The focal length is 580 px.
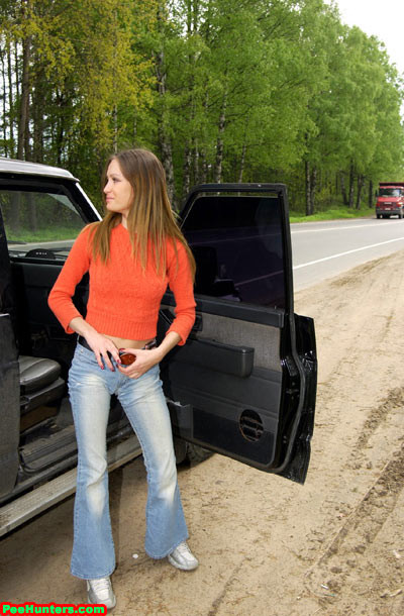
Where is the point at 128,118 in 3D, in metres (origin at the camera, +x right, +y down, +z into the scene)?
(-2.96, -7.65, 23.30)

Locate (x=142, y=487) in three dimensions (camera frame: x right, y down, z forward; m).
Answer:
(-0.36, 1.10, 3.53)

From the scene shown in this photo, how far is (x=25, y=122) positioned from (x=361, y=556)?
18830 millimetres

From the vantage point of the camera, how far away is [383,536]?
3.01 metres

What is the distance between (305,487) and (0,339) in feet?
7.03

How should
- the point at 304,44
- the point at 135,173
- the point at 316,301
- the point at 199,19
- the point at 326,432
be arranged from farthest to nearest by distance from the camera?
the point at 304,44 > the point at 199,19 > the point at 316,301 > the point at 326,432 > the point at 135,173

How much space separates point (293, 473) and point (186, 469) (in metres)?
1.18

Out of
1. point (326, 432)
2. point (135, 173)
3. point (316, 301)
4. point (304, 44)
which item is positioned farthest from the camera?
point (304, 44)

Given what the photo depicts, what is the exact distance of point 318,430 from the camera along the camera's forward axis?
4348mm

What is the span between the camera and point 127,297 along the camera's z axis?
231 cm

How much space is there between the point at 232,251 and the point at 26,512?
153 cm

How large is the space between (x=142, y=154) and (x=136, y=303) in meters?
0.60

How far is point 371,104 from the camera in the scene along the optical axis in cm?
4409

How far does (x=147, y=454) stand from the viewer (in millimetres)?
2541

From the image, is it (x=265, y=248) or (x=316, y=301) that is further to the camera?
(x=316, y=301)

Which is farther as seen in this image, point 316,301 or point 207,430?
point 316,301

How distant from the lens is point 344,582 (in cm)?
266

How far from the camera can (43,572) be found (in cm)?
272

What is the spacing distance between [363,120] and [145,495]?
43.3m

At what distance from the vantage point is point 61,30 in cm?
1833

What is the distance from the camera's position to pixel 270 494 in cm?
346

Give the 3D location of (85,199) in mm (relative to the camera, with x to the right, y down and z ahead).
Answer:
(-767, -714, 3793)

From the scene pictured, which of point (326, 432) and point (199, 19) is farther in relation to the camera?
point (199, 19)
